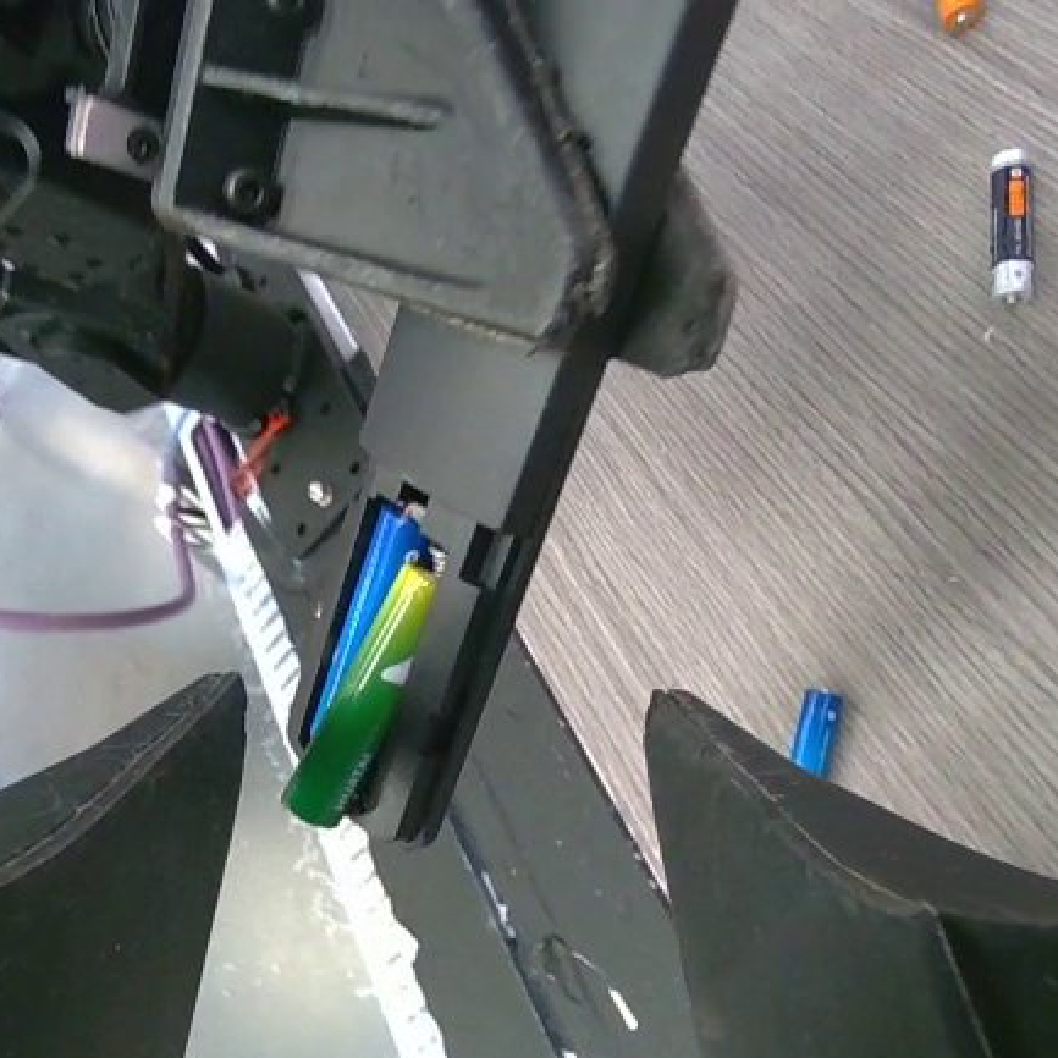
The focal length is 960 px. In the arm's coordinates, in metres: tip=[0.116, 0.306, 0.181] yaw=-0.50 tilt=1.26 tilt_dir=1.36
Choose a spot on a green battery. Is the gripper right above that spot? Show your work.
Green battery: at (350, 734)
Going straight down, the gripper lands at: (442, 701)
Gap right in the picture: about -0.010 m
Gap up in the picture: about -0.005 m
Picture right, in the arm's axes = (cos(yaw), sin(yaw)) = (cos(-0.50), sin(-0.50)) = (0.878, -0.479)
Picture up, in the arm's axes = (-sin(yaw), cos(yaw)) = (0.479, 0.878)
Move = gap right * picture right + gap up * picture up = -0.010 * (0.878, -0.479) + (-0.005) * (0.479, 0.878) = (-0.011, 0.000) m
Target = tip + move = (0.116, 0.306) + (-0.011, 0.000) = (0.105, 0.306) m
Distance to move = sqrt((-0.011)^2 + 0.000^2) = 0.011 m
Lined up (within 0.02 m)? 0.011 < 0.02, so yes
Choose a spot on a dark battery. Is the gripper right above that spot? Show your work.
Dark battery: at (1012, 169)
Going straight down, the gripper lands at: (442, 701)
Gap right in the picture: about 0.069 m
Gap up in the picture: about 0.157 m
Picture right, in the arm's axes = (cos(yaw), sin(yaw)) = (cos(-0.50), sin(-0.50)) = (0.878, -0.479)
Picture up, in the arm's axes = (-sin(yaw), cos(yaw)) = (0.479, 0.878)
Move = gap right * picture right + gap up * picture up = 0.069 * (0.878, -0.479) + 0.157 * (0.479, 0.878) = (0.136, 0.105) m
Target = tip + move = (0.116, 0.306) + (0.136, 0.105) = (0.252, 0.411) m
Distance to move = sqrt(0.136^2 + 0.105^2) = 0.172 m
Lined up (within 0.02 m)? 0.172 >= 0.02, so no
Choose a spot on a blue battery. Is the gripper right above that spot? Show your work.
Blue battery: at (399, 543)
Going straight down, the gripper lands at: (442, 701)
Gap right in the picture: about 0.001 m
Gap up in the picture: about 0.023 m
Picture right, in the arm's axes = (cos(yaw), sin(yaw)) = (cos(-0.50), sin(-0.50)) = (0.878, -0.479)
Picture up, in the arm's axes = (-sin(yaw), cos(yaw)) = (0.479, 0.878)
Move = gap right * picture right + gap up * picture up = 0.001 * (0.878, -0.479) + 0.023 * (0.479, 0.878) = (0.012, 0.020) m
Target = tip + move = (0.116, 0.306) + (0.012, 0.020) = (0.128, 0.326) m
Distance to move = sqrt(0.012^2 + 0.020^2) = 0.023 m
Lined up (within 0.02 m)? 0.023 >= 0.02, so no
